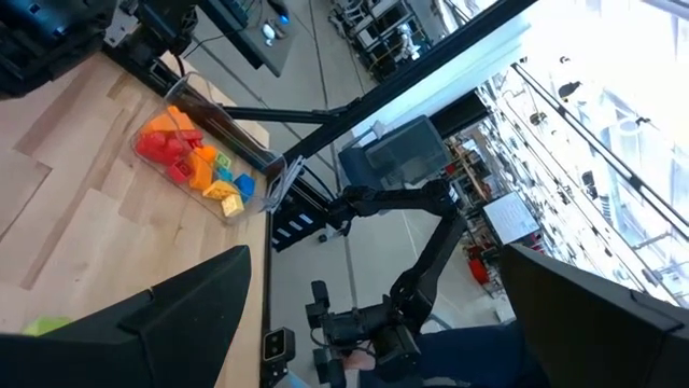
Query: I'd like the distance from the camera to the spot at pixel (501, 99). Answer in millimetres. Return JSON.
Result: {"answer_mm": 4710}
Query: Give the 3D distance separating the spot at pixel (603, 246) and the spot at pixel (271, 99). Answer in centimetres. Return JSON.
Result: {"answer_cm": 434.9}
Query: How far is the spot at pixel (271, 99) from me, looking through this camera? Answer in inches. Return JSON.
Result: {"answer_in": 122.0}
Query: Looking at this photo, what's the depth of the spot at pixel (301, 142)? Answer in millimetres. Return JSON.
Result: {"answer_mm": 810}
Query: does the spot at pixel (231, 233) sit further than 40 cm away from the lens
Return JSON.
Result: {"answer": true}
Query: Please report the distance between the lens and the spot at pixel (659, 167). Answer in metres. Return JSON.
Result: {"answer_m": 3.755}
